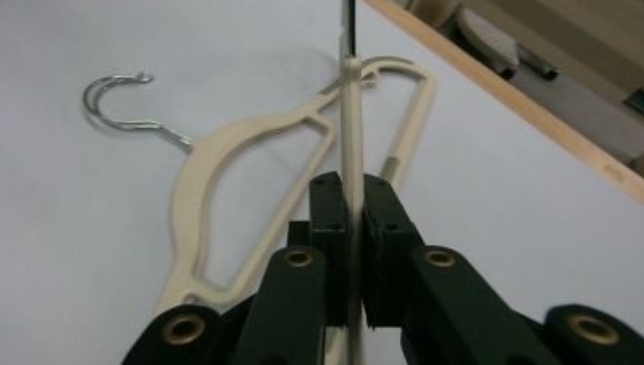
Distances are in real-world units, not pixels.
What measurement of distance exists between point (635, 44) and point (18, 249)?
145.3cm

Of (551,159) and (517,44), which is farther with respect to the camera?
(517,44)

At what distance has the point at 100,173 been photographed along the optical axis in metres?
0.195

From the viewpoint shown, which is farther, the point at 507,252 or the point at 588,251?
the point at 588,251

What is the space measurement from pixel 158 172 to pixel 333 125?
0.421 feet

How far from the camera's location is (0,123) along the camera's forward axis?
0.195m

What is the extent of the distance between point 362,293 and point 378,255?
16 millimetres

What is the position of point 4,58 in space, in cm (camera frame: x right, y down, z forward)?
(-20.5, -8.0, 22.0)

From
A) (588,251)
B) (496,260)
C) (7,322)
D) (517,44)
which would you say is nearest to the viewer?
(7,322)

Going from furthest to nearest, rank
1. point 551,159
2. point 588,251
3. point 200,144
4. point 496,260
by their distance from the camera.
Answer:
point 551,159 → point 588,251 → point 496,260 → point 200,144

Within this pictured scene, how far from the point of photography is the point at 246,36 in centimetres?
30.9

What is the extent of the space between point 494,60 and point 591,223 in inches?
63.69

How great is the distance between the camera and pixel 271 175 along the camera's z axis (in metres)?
0.230

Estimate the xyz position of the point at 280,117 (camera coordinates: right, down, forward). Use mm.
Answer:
(-31, -48, 256)

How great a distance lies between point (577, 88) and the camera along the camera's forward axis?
1.873 m

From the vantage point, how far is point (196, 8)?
0.311m

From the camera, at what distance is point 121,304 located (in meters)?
0.161

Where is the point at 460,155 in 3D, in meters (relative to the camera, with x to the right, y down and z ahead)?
(0.117, -0.023, 0.298)

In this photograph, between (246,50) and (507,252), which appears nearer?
(507,252)

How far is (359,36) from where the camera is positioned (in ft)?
1.193

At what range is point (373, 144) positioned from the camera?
0.905ft

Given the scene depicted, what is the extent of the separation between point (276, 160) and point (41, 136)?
0.138 m

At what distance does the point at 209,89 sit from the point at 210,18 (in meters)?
0.094
